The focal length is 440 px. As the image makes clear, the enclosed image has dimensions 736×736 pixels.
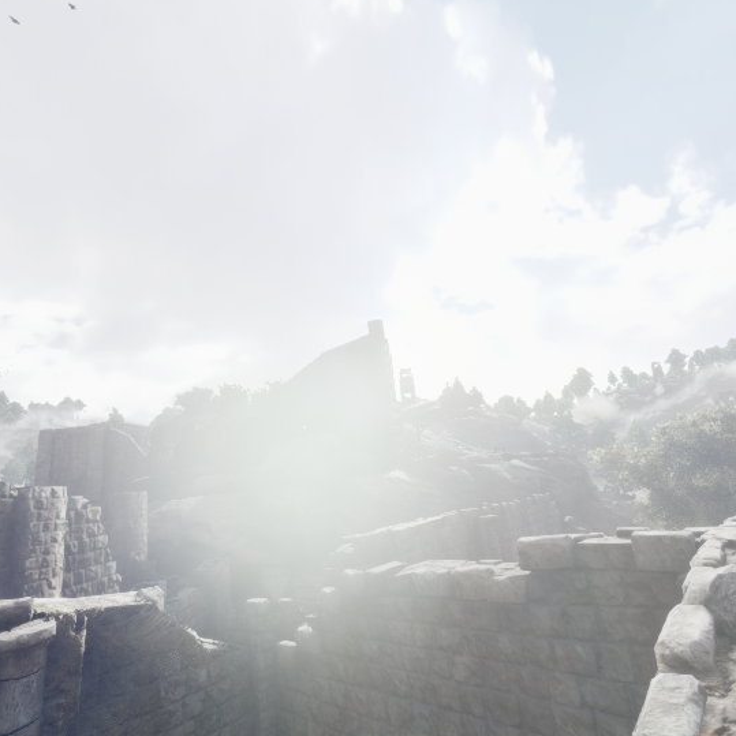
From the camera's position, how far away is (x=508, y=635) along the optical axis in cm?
614

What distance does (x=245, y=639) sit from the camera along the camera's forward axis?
9.90 m

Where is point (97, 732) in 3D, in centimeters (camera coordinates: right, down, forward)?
(-452, 616, 743)

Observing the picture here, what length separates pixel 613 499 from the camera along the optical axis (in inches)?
2323

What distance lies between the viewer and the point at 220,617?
21315 millimetres

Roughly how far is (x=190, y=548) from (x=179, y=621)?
7.17 m

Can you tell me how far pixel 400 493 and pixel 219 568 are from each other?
11.5m

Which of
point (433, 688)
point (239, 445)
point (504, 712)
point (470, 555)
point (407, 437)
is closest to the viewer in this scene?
point (504, 712)

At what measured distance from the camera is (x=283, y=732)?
357 inches

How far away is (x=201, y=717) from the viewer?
8613mm

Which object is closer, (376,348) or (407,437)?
(376,348)

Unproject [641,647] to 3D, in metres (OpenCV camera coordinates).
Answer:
(3.30, 3.40, 5.03)

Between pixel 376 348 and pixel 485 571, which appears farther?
pixel 376 348

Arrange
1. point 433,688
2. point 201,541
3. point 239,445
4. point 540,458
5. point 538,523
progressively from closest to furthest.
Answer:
point 433,688
point 538,523
point 201,541
point 540,458
point 239,445

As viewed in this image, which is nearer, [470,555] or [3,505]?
[3,505]

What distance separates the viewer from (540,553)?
19.3 feet

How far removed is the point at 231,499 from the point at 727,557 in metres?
29.8

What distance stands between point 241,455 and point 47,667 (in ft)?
100

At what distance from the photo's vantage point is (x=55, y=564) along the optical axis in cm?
1365

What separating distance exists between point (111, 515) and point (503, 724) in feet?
77.1

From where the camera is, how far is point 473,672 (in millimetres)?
6434

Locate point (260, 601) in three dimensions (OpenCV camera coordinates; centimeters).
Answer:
(-241, 533, 987)

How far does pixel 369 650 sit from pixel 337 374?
3045cm
